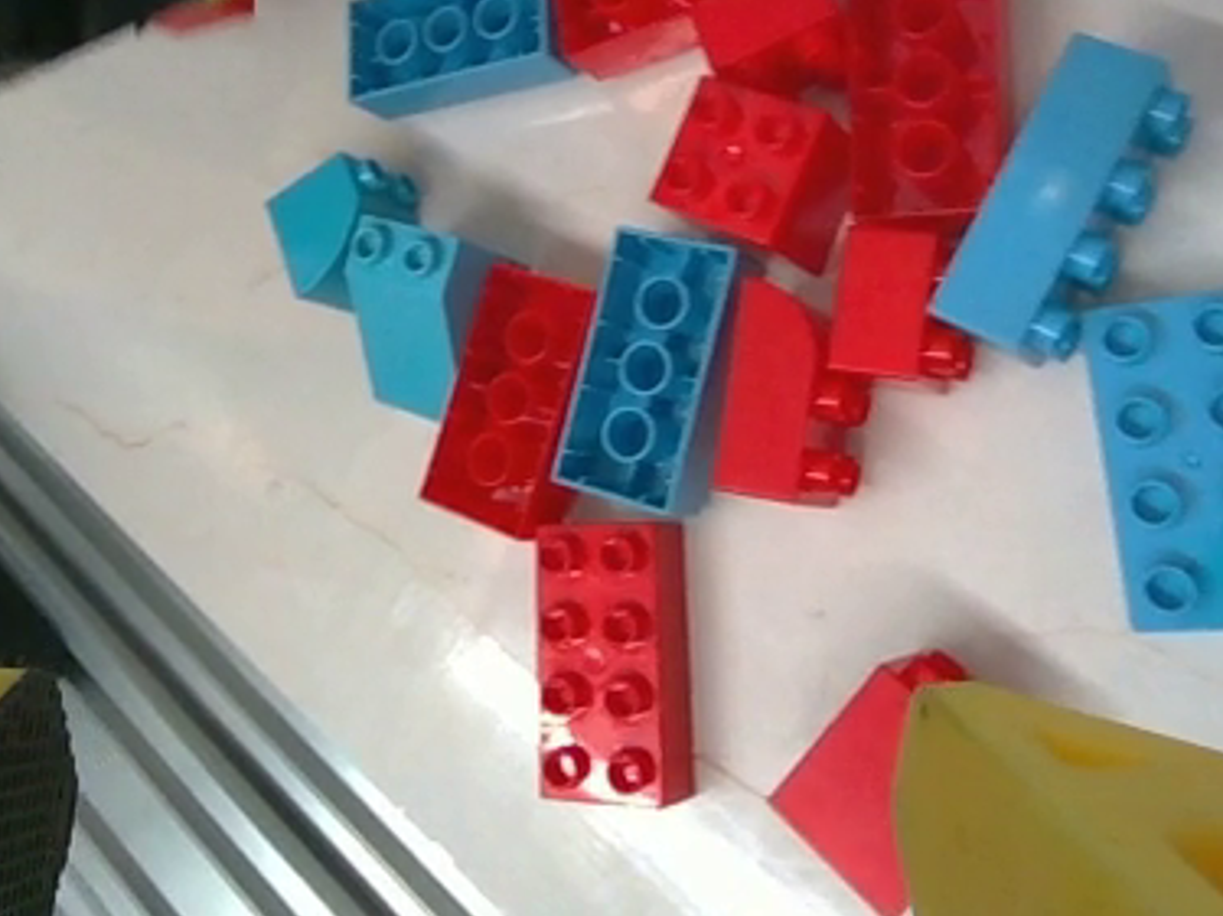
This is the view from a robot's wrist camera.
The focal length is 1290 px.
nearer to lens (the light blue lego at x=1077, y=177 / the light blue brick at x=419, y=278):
The light blue lego.
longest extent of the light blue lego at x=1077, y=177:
6 cm.
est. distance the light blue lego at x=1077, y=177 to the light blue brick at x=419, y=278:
15 cm.
